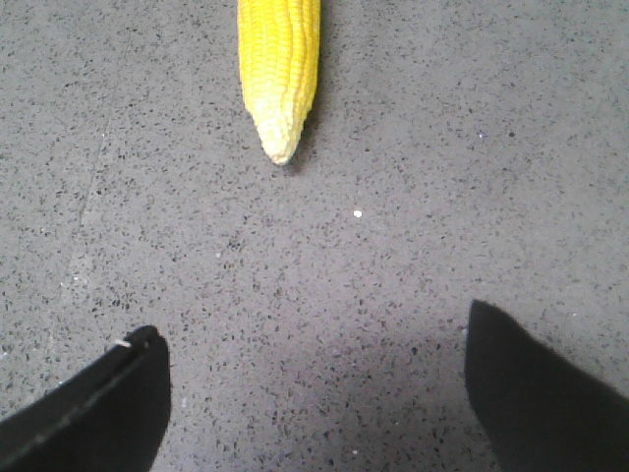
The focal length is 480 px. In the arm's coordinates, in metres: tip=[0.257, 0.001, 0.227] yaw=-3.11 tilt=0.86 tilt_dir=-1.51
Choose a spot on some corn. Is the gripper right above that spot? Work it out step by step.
Corn: at (278, 29)
Spot straight below the gripper: (334, 418)
Offset right in the picture: about -0.022 m
Offset up in the picture: about 0.191 m
Picture right, in the arm's axes = (cos(yaw), sin(yaw)) = (cos(-3.11), sin(-3.11)) = (-1.000, -0.032)
Picture up, in the arm's axes = (-sin(yaw), cos(yaw)) = (0.032, -1.000)
Move = offset right * picture right + offset up * picture up = -0.022 * (-1.000, -0.032) + 0.191 * (0.032, -1.000) = (0.028, -0.190) m
New position = tip + move = (0.257, 0.001) + (0.028, -0.190) = (0.285, -0.189) m
Distance to move = sqrt(0.028^2 + (-0.190)^2) = 0.192 m
Lined up (within 0.02 m)? 0.192 >= 0.02, so no
